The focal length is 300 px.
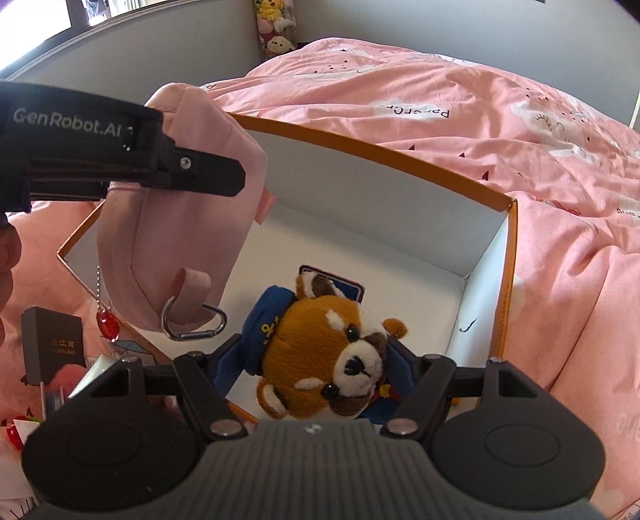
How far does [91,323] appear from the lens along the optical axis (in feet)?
0.858

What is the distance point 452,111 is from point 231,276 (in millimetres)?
486

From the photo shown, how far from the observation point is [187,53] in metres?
1.260

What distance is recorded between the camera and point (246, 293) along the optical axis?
0.279 m

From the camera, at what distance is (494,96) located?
0.506 metres

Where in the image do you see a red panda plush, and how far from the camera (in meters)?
(320, 352), 0.111 meters

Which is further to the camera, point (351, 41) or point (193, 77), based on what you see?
point (193, 77)

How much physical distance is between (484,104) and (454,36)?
1.405 meters

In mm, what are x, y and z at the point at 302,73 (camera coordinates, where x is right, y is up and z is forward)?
(-37, 529, 686)

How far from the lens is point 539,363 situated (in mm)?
198

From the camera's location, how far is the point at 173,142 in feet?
0.316

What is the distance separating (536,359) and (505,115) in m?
0.531

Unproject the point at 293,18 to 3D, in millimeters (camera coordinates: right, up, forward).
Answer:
(-155, 1735, 1526)

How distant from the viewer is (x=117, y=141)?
6.4cm

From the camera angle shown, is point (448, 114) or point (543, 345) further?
point (448, 114)

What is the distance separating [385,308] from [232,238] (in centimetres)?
17.3

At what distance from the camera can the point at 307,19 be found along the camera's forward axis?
157.1 cm

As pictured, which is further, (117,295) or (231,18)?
(231,18)
